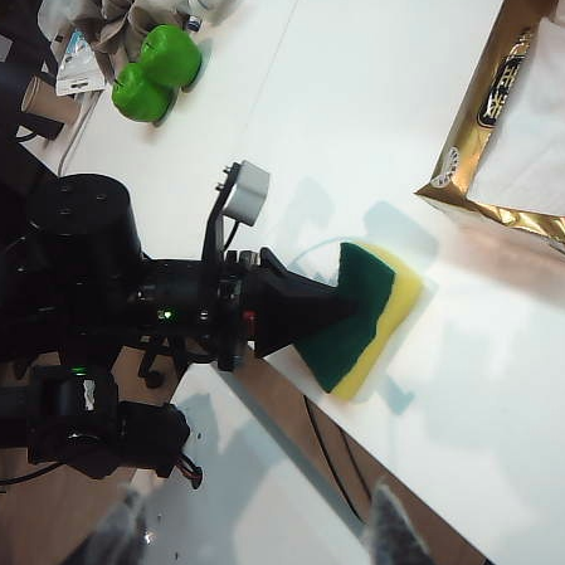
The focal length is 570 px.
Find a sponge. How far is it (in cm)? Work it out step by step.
Position in the image: (340, 355)
Edge pixels: (324, 390), (388, 252)
Apparent span = √((388 - 324)² + (390 - 252)²) = 152 px
True span ≈ 11.5 cm
Depth = focal length · true span / apparent span = 570 · 11.5 / 152 = 43.1 cm
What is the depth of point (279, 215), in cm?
55.5
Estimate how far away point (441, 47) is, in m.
0.449
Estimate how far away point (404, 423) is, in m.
0.375
